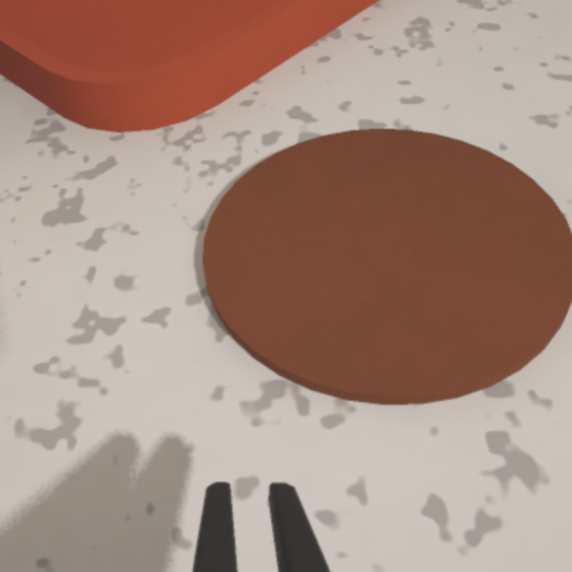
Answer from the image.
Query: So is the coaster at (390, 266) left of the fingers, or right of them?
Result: Right
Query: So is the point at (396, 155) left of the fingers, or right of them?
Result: Right
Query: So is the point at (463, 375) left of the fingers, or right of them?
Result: Right
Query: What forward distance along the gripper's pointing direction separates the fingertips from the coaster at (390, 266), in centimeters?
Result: About 7 cm
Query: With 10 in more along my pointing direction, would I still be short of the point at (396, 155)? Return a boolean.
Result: False
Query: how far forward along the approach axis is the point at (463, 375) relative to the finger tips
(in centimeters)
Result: About 4 cm
